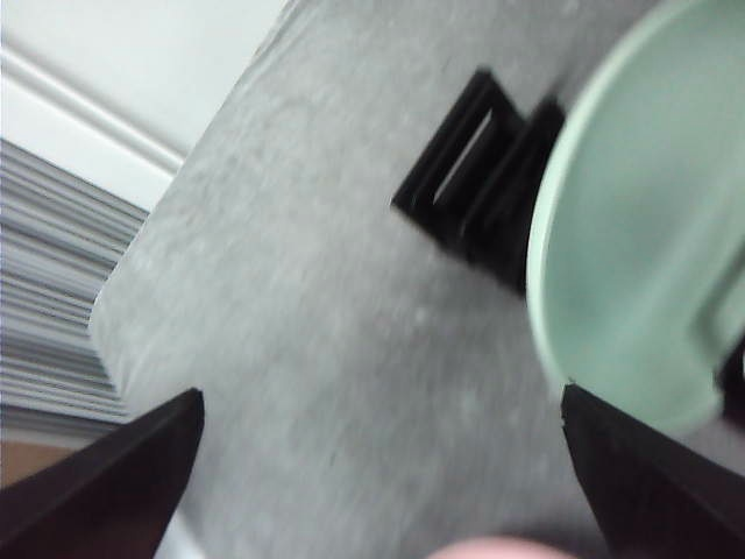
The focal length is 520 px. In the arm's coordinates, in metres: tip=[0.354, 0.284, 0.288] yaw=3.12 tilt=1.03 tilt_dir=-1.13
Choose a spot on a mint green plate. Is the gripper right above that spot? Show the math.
Mint green plate: at (637, 249)
Going straight down, the gripper lands at: (639, 504)
Gap right in the image ≈ 0.044 m
Gap up in the image ≈ 0.098 m
Image right, in the arm's axes = (cos(yaw), sin(yaw)) = (cos(3.12), sin(3.12)) = (-1.000, 0.022)
Image up, in the arm's axes = (-sin(yaw), cos(yaw)) = (-0.022, -1.000)
Move = gap right * image right + gap up * image up = 0.044 * (-1.000, 0.022) + 0.098 * (-0.022, -1.000) = (-0.046, -0.097) m
New position = tip + move = (0.354, 0.284) + (-0.046, -0.097) = (0.308, 0.187) m
Length of the move = sqrt((-0.046)^2 + (-0.097)^2) = 0.107 m
Lined up (within 0.02 m)? 0.107 >= 0.02, so no
